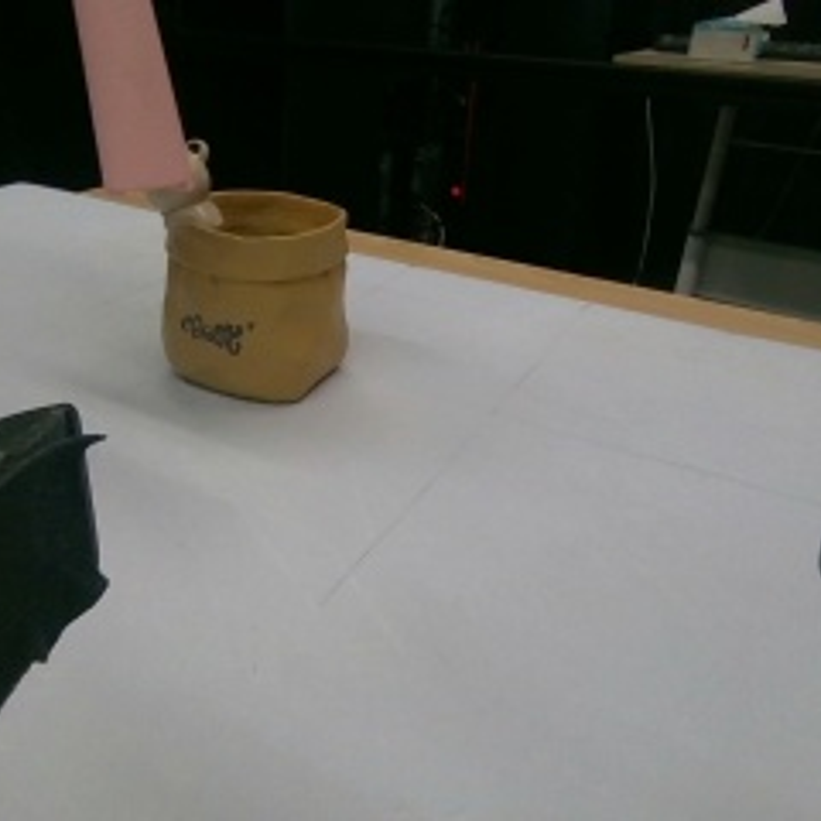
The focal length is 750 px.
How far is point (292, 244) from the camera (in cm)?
29.5
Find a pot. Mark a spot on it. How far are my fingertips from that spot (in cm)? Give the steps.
Where the fingertips would meet: pixel (453, 467), depth ≈ 11.2 cm
Pot: pixel (254, 295), depth ≈ 30.2 cm
Forward = object depth - fingertip depth = 30.2 - 11.2 = 19.0 cm
Right of the fingertips ≈ -6.5 cm
Down from the fingertips ≈ -5.6 cm
Distance = √(forward² + right² + down²) = √(19.0² + (-6.5)² + (-5.6)²) = 20.8 cm
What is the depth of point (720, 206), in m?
1.586
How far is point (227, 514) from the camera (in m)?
0.260
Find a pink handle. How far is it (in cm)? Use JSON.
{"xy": [131, 94], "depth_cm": 24.4}
